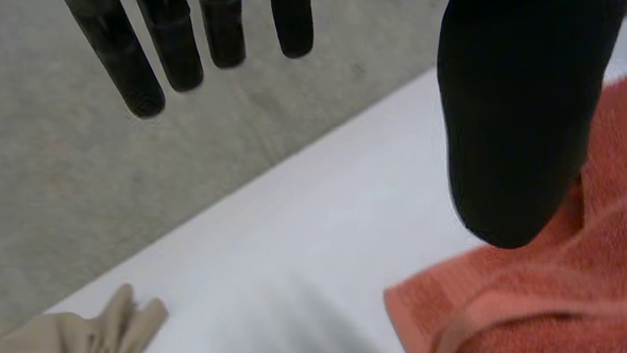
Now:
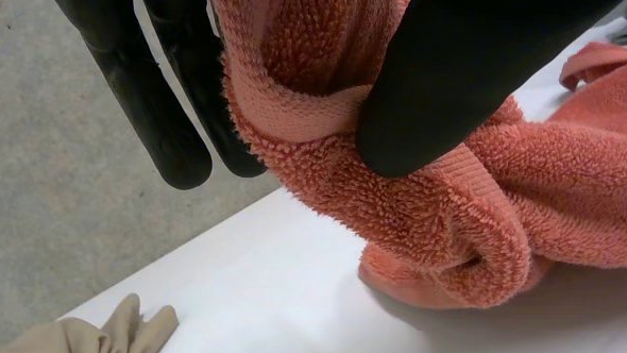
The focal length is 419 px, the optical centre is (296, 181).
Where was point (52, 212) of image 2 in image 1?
[50, 200]
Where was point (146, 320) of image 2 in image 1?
[139, 309]
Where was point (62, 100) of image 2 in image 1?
[51, 91]
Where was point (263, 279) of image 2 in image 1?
[245, 273]
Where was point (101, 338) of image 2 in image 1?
[91, 336]
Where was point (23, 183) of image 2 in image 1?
[20, 174]
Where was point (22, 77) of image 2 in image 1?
[9, 69]
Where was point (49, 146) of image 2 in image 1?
[42, 137]
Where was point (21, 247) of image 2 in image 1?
[24, 234]
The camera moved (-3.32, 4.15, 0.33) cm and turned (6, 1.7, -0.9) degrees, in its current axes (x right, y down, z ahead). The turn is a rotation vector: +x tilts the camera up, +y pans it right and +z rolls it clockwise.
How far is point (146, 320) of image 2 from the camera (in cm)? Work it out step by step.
Same point in image 1: (139, 309)
Lens distortion: small
Corrected for the turn = (139, 309) rotated by (-6, -1.7, 0.9) degrees = (116, 358)
Disparity in y = 358 − 320 = 38 px
Pixels from centre = 358 − 181 = 177 px
Depth = (focal length × move down − pixels from centre × move ahead) / disparity = (419 × 4.15 − 177 × 0.33) / 38 = (1738.85 − 58.41) / 38 = 1680.44 / 38 = 44.2 cm
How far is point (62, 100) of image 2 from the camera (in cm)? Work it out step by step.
Same point in image 1: (51, 91)
Lens distortion: small
Corrected for the turn = (51, 91) rotated by (-6, -1.7, 0.9) degrees = (40, 131)
Disparity in y = 131 − 100 = 31 px
Pixels from centre = 131 − 181 = -50 px
Depth = (focal length × move down − pixels from centre × move ahead) / disparity = (419 × 4.15 − (-50) × 0.33) / 31 = (1738.85 − (-16.5)) / 31 = 1755.35 / 31 = 56.6 cm
